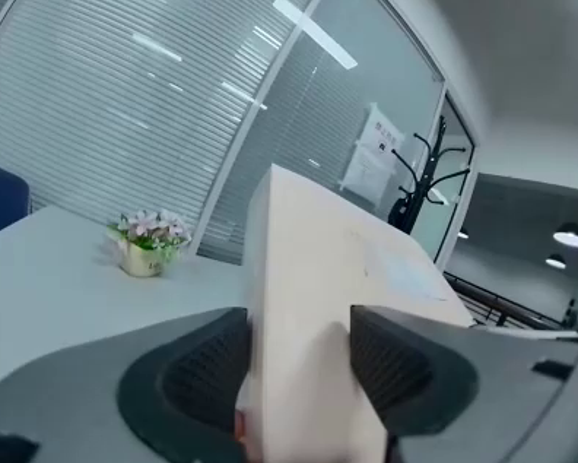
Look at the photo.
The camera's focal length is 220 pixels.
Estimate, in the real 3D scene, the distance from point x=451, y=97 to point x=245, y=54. I get 158 centimeters.
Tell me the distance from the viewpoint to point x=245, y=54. 65 centimeters from the camera.
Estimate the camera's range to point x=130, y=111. I'd say 56 centimeters.
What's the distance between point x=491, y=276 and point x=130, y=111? Straight line: 617 centimeters.
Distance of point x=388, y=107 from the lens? Point x=388, y=107 sits about 101 centimeters away.
